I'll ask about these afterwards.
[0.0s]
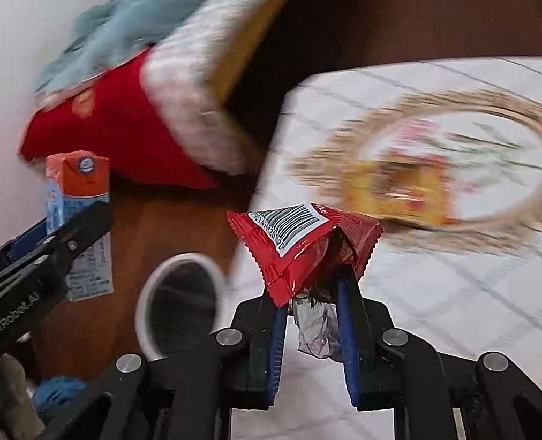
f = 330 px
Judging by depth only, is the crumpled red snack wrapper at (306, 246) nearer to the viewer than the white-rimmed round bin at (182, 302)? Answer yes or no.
yes
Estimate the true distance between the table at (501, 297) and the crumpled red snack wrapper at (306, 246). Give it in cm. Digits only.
23.9
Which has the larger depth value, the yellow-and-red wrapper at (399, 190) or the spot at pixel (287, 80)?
spot at pixel (287, 80)
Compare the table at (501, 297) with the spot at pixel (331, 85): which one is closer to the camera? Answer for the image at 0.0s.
table at (501, 297)
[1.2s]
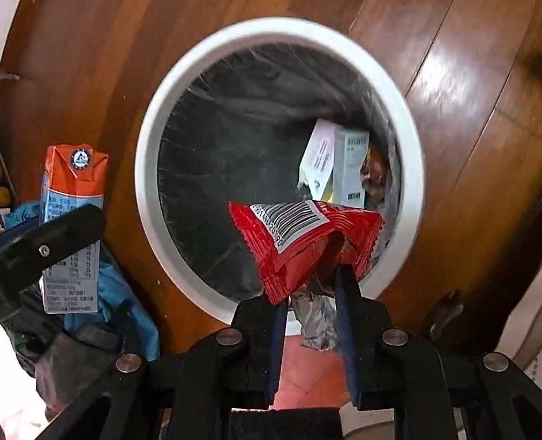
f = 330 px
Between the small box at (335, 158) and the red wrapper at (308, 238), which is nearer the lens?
red wrapper
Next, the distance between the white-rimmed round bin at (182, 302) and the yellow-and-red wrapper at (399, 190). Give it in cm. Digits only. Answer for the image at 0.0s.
61.9
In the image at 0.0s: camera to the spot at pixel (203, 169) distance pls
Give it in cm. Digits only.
96.8
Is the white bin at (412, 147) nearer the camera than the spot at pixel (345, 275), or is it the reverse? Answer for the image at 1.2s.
spot at pixel (345, 275)
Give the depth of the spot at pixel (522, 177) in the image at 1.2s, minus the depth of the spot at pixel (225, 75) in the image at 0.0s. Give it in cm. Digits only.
-41.8
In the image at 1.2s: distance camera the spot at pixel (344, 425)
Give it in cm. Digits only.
23.5
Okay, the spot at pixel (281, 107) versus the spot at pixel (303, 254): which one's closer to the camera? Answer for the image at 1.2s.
spot at pixel (303, 254)
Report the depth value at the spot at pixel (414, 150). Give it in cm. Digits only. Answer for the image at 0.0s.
34.3
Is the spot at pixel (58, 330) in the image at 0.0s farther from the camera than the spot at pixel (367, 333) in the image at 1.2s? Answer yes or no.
yes
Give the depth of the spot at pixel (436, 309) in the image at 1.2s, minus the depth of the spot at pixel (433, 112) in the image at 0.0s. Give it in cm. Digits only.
9.3
